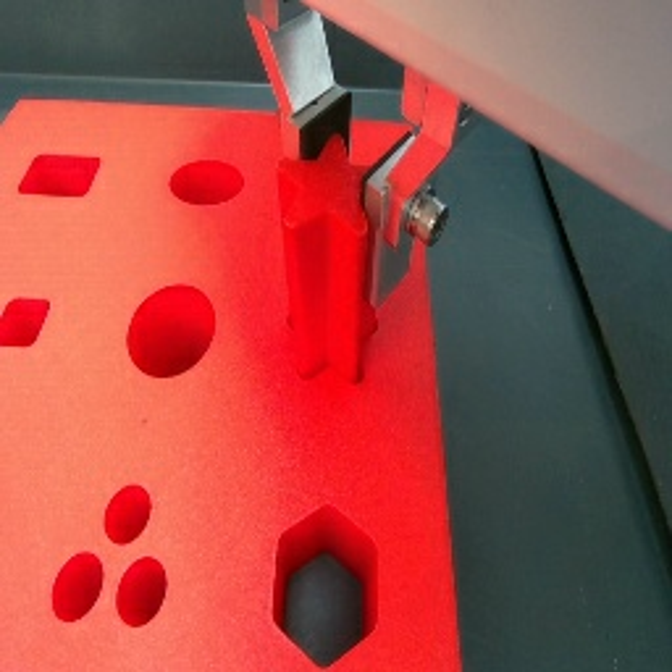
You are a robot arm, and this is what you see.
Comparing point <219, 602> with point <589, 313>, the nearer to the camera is point <219, 602>.
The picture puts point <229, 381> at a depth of 6.3 inches.
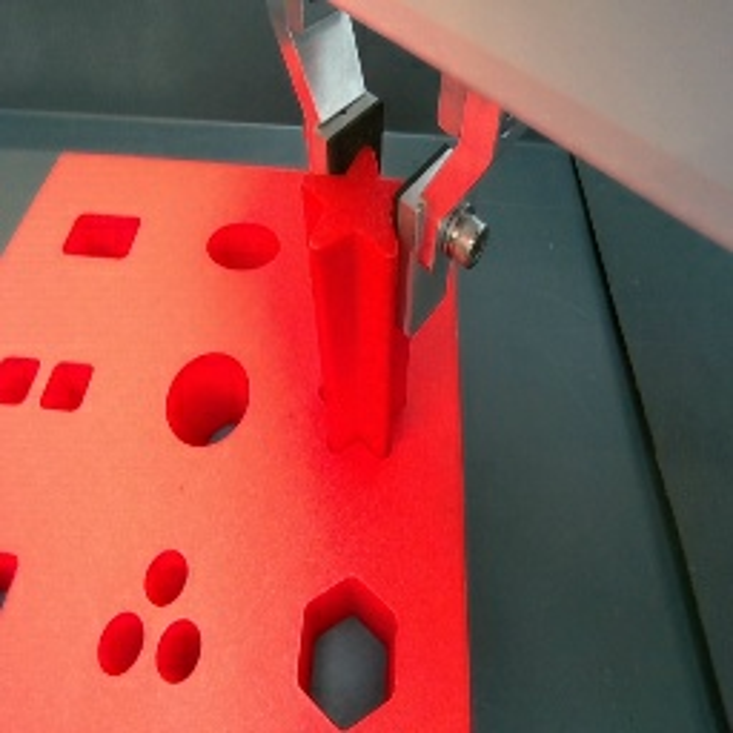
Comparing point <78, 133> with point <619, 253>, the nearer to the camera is point <619, 253>.
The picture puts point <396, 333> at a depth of 5.6 inches.
